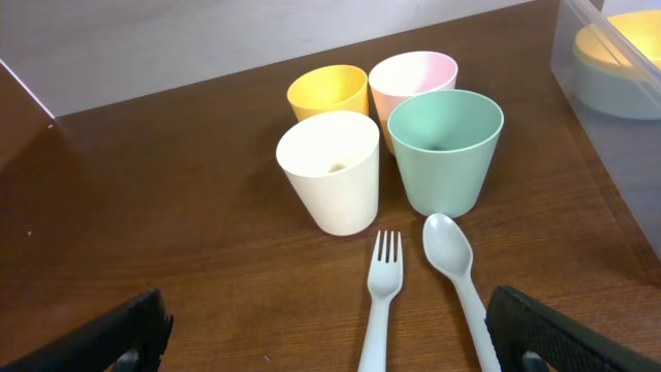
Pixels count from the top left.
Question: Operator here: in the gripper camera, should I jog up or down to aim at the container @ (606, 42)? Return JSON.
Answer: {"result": "up"}

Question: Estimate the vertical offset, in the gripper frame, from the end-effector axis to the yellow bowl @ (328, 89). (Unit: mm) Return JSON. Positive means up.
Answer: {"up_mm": 10}

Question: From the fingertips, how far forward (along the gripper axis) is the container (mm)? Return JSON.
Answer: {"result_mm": 198}

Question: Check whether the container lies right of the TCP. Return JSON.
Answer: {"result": true}

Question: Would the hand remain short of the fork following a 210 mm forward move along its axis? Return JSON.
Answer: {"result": false}

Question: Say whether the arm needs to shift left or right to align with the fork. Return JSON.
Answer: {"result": "right"}

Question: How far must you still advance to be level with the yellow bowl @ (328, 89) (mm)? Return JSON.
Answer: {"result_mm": 284}

